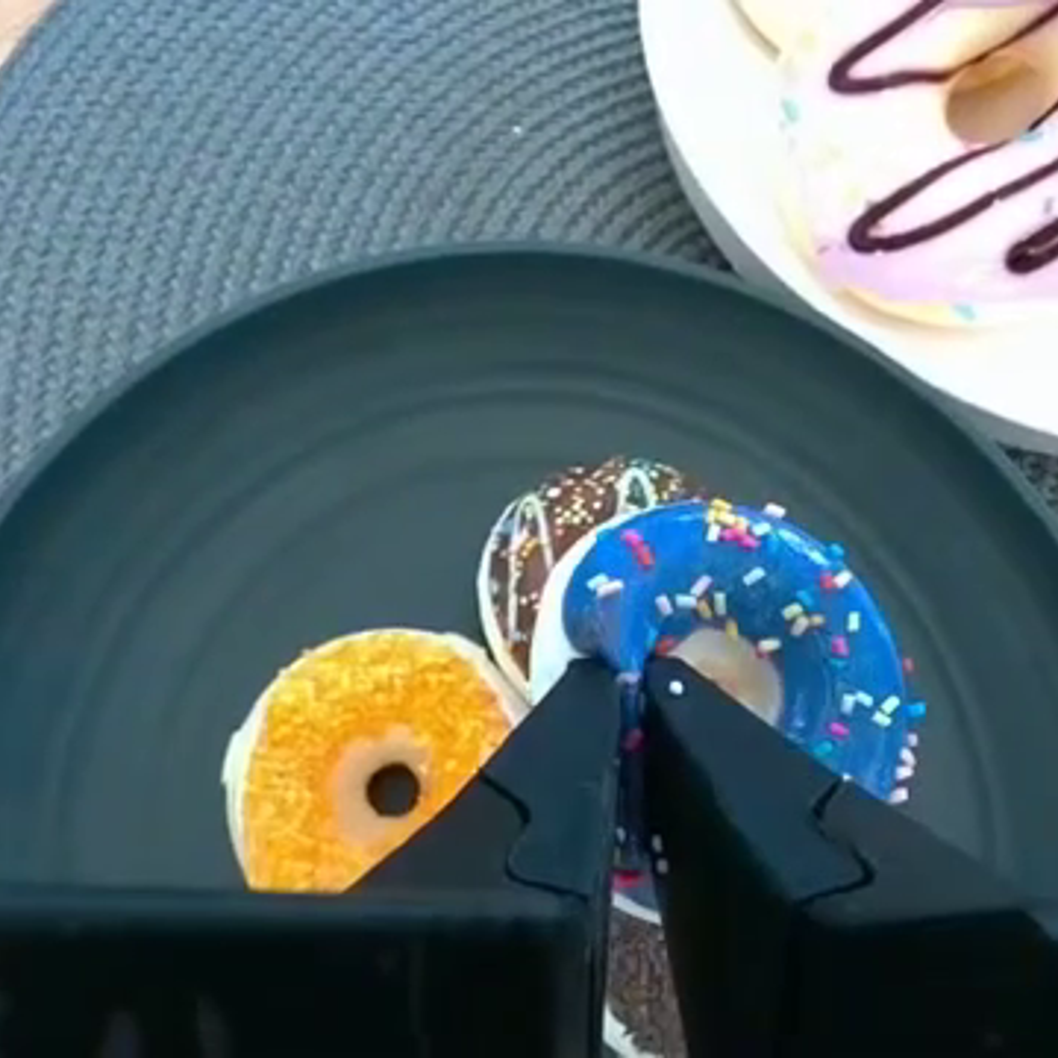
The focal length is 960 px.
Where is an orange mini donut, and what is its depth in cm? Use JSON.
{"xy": [380, 718], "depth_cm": 13.7}
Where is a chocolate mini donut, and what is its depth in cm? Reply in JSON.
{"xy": [583, 498], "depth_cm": 15.7}
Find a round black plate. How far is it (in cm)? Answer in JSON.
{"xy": [257, 515], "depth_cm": 16.0}
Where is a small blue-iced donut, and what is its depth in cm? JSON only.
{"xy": [700, 583], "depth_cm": 11.2}
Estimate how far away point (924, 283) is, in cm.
17.8
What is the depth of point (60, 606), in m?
0.142
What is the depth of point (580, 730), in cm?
8.5
